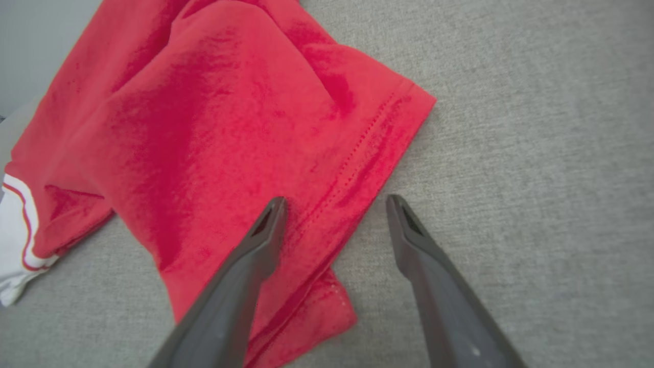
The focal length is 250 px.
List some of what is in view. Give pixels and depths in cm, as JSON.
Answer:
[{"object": "red cloth", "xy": [230, 128], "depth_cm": 13.1}]

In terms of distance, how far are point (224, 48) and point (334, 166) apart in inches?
3.55

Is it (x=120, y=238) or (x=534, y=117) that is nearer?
(x=534, y=117)

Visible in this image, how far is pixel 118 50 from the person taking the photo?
16.8cm

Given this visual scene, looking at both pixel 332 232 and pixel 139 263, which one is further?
pixel 139 263

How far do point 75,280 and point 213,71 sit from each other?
149 millimetres

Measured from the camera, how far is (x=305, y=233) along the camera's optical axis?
104mm

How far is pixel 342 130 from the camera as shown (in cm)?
11.2

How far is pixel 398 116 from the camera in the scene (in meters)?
0.107

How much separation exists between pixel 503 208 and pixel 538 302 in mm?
32

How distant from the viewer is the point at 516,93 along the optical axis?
10.6 centimetres

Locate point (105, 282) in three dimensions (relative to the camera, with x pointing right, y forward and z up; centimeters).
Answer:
(-12.3, 13.6, -5.6)

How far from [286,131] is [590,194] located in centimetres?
12.2

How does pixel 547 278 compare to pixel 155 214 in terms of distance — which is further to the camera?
pixel 155 214

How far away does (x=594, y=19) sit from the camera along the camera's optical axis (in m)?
0.109

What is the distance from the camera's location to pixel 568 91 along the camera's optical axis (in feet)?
0.326

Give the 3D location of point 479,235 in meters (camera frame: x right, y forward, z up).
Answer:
(0.055, 0.090, -0.019)

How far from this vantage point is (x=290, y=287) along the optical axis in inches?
3.91
